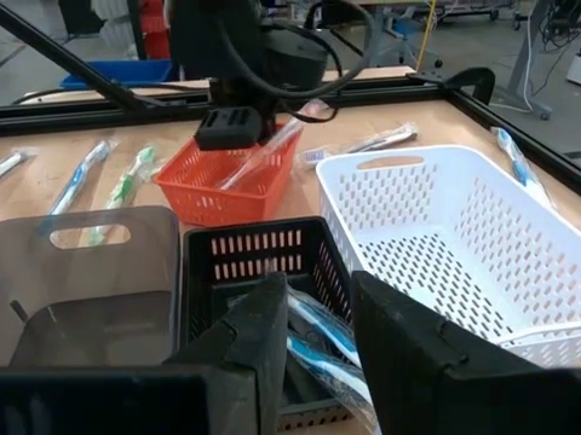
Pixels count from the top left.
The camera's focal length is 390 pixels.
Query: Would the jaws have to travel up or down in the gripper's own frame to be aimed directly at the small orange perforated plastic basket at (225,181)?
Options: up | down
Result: down
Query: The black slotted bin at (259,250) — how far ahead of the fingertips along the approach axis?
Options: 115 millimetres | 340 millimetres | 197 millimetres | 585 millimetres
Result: 197 millimetres
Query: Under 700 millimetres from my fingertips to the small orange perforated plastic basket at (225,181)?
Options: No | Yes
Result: Yes
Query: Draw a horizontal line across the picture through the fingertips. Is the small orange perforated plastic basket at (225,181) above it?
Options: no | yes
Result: yes
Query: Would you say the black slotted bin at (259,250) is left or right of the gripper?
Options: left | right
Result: left
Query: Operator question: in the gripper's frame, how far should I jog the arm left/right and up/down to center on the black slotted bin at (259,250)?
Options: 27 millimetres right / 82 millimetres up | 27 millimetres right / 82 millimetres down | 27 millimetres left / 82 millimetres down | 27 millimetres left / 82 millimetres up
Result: 27 millimetres left / 82 millimetres down
